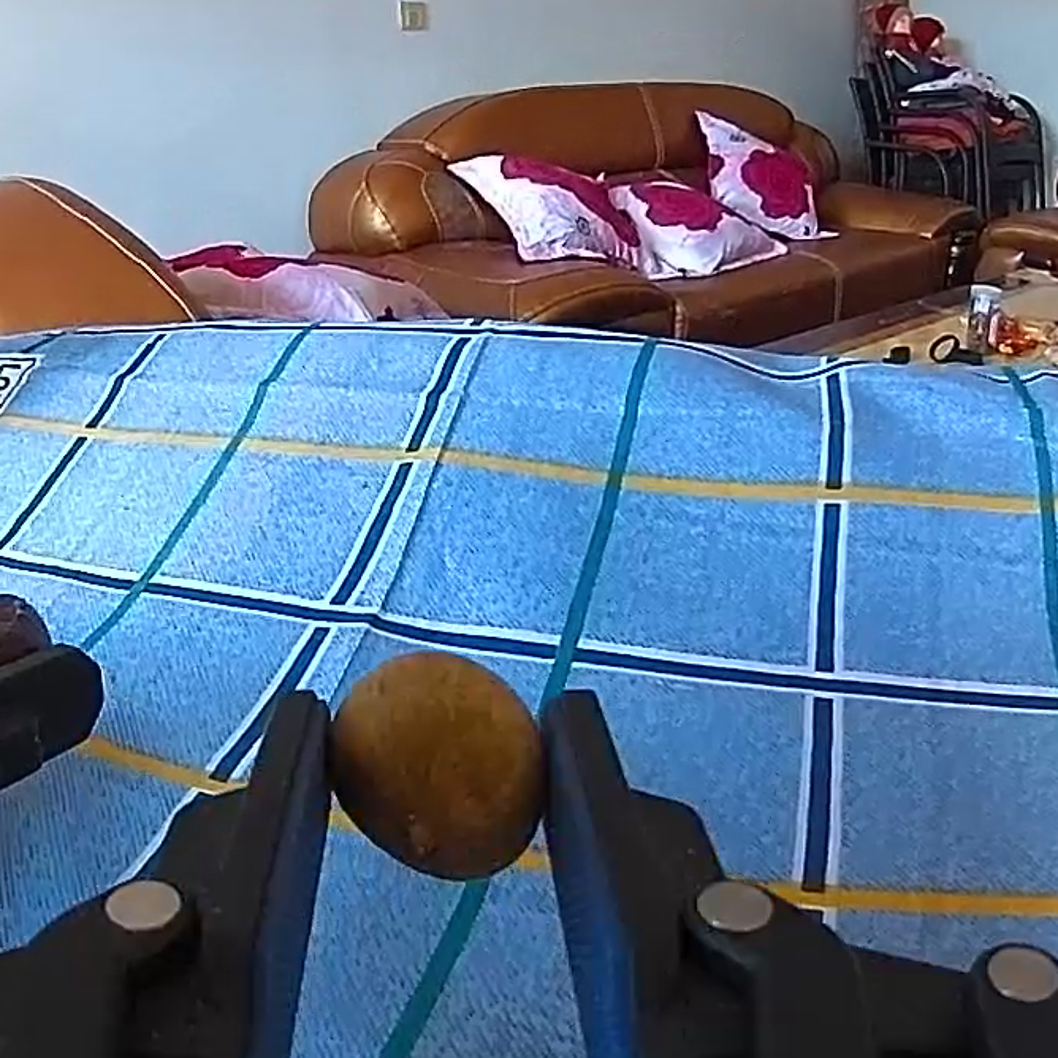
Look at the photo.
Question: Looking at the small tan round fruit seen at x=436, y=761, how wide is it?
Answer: 0.028 metres

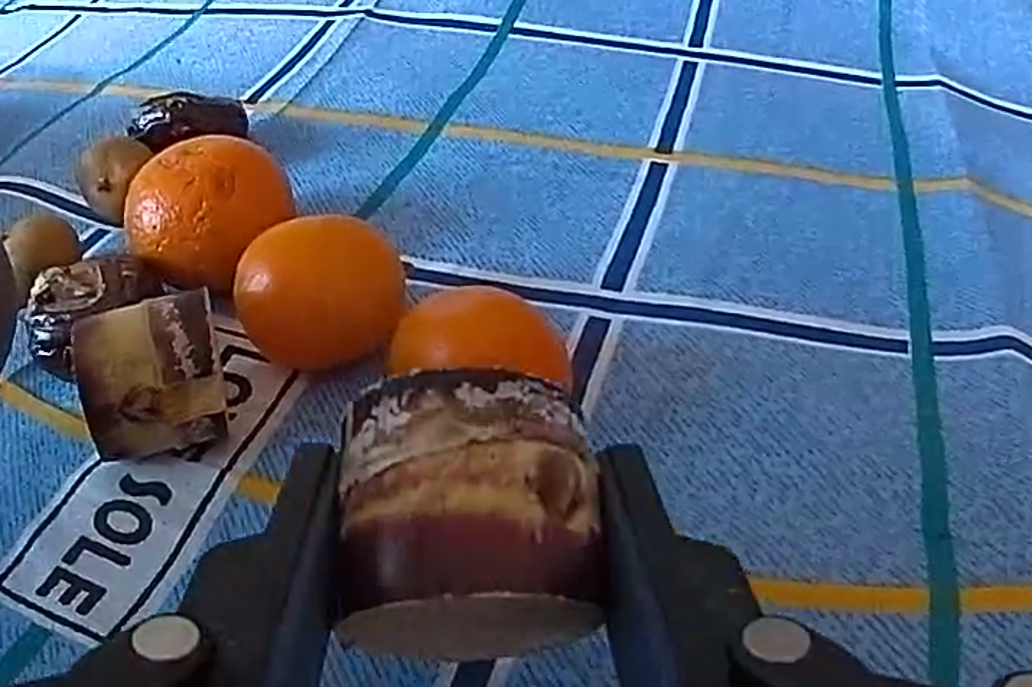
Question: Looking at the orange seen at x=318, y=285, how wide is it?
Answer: 0.039 metres

